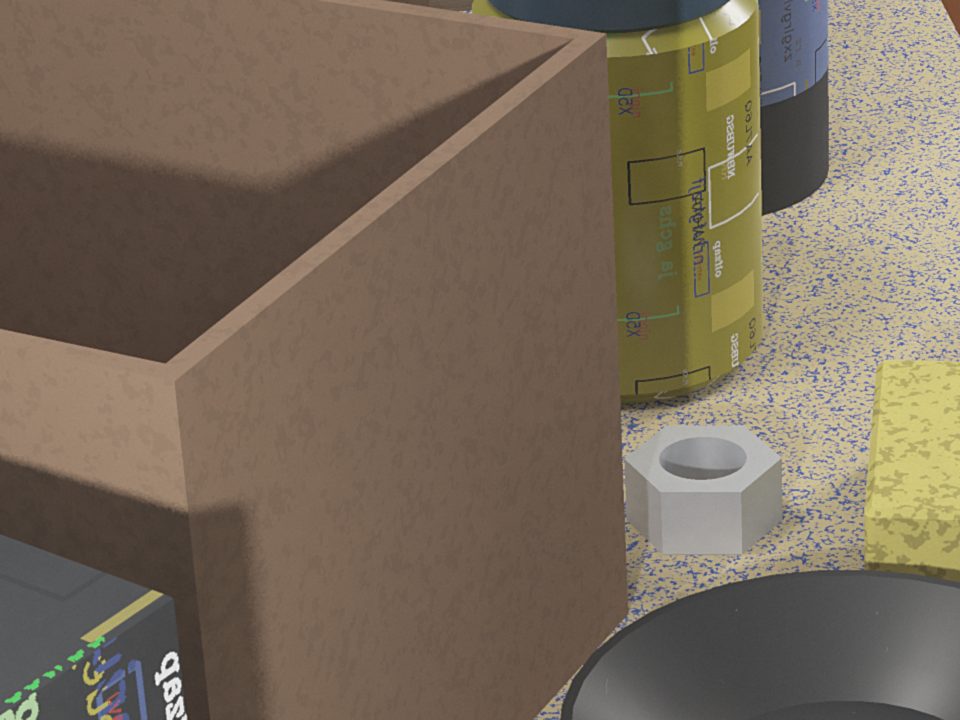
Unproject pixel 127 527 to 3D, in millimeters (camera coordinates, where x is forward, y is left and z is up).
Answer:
(722, 75, -35)

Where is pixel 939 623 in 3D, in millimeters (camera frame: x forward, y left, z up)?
(884, -119, -68)

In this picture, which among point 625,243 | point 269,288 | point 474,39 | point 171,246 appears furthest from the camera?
point 625,243

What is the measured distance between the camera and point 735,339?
103.7cm

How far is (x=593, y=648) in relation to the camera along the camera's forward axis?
913mm

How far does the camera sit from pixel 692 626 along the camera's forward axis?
884 mm

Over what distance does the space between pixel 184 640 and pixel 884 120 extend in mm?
548

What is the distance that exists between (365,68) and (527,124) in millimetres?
78

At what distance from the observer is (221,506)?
0.72 meters

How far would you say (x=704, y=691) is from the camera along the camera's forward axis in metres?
0.88

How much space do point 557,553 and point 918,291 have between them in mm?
255

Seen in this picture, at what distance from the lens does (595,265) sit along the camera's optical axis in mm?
870

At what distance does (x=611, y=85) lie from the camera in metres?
0.98

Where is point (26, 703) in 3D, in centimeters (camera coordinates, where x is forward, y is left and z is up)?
(60.7, 8.1, -6.1)

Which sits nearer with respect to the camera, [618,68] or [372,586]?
[372,586]

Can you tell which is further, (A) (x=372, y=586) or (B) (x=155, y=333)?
(B) (x=155, y=333)

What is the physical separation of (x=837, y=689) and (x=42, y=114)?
27.0 centimetres

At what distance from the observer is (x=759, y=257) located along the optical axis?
1.04m

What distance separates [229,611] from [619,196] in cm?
29.9

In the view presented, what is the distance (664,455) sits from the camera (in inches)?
38.18

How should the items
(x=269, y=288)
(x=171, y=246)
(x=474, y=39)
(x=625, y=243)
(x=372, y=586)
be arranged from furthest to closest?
(x=625, y=243), (x=171, y=246), (x=474, y=39), (x=372, y=586), (x=269, y=288)

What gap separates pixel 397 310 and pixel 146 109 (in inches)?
6.81
